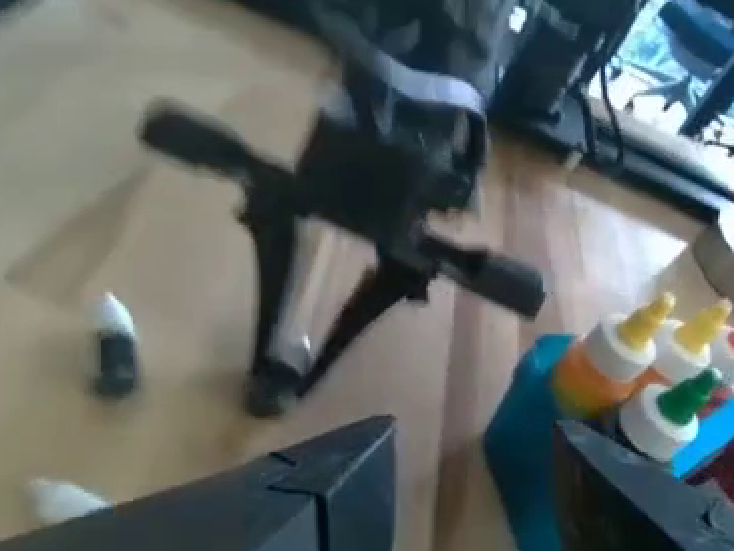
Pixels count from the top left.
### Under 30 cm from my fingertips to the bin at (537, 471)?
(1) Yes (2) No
(1)

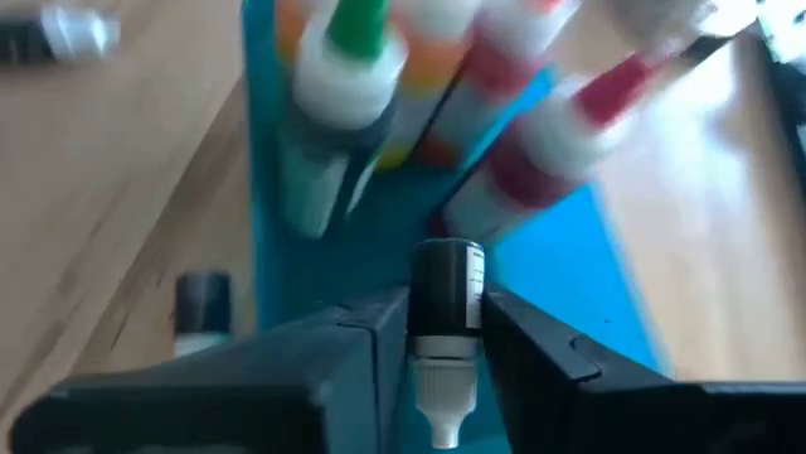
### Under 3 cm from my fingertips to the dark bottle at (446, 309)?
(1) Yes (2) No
(1)

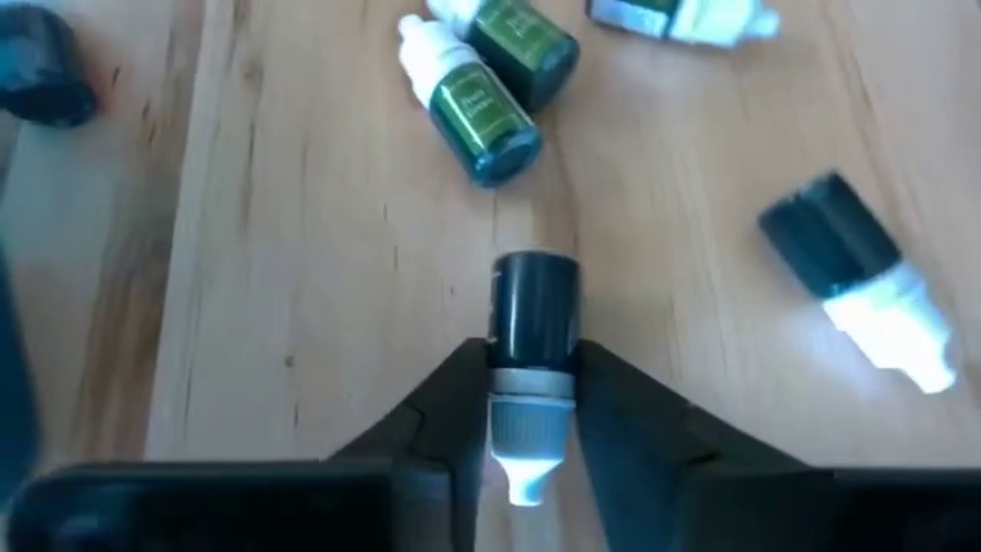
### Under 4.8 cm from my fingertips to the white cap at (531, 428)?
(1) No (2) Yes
(2)

